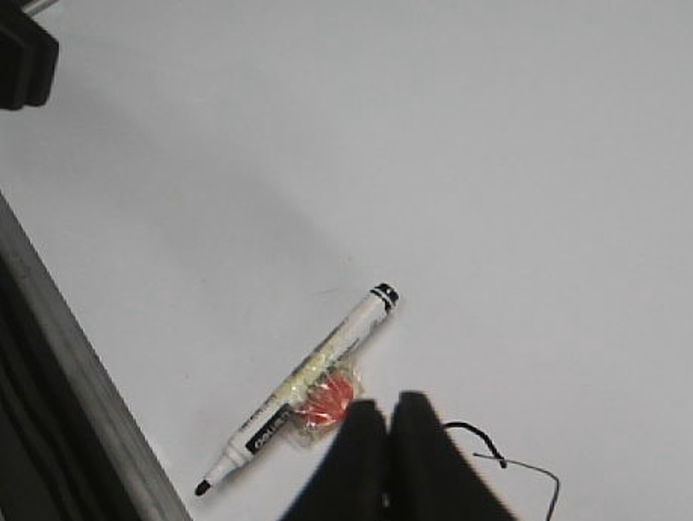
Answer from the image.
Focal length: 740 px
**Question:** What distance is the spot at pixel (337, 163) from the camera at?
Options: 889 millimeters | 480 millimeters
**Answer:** 480 millimeters

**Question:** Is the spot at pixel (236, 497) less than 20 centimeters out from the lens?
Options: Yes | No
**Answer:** No

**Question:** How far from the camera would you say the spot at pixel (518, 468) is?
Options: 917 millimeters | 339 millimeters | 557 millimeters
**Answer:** 339 millimeters

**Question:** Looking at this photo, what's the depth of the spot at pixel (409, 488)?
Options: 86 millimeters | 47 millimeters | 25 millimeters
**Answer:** 86 millimeters

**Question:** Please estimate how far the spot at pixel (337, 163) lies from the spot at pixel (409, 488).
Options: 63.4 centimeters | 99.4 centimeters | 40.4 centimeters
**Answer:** 40.4 centimeters

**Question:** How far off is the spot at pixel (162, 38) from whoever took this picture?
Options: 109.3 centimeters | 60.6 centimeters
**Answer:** 60.6 centimeters

